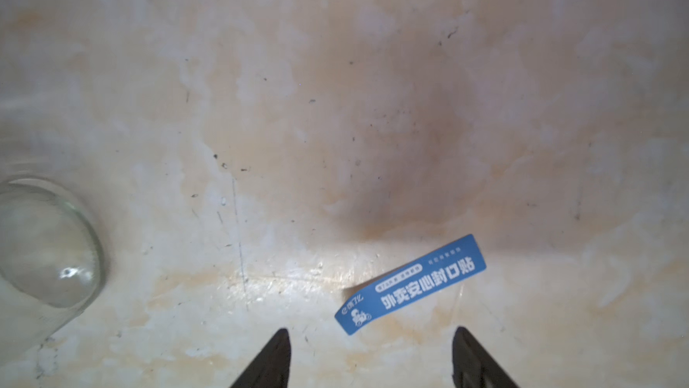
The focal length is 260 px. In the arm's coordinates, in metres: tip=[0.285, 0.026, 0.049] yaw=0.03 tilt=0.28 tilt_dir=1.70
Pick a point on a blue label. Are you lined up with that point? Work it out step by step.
Blue label: pixel (455, 261)
Spot straight below the gripper: (372, 285)
Error right in the image ≈ 0.042 m
Error up in the image ≈ 0.013 m
Image right, in the arm's axes = (cos(yaw), sin(yaw)) = (cos(0.03), sin(0.03)) = (1.000, 0.030)
Image up, in the arm's axes = (-sin(yaw), cos(yaw)) = (-0.030, 1.000)
Move = error right × image right + error up × image up = 0.042 × (1.000, 0.030) + 0.013 × (-0.030, 1.000) = (0.042, 0.014) m
New position = tip + move = (0.285, 0.026) + (0.042, 0.014) = (0.327, 0.040) m
Distance to move = √(0.042² + 0.014²) = 0.044 m
Lined up (within 0.02 m)? 0.044 ≥ 0.02, so no
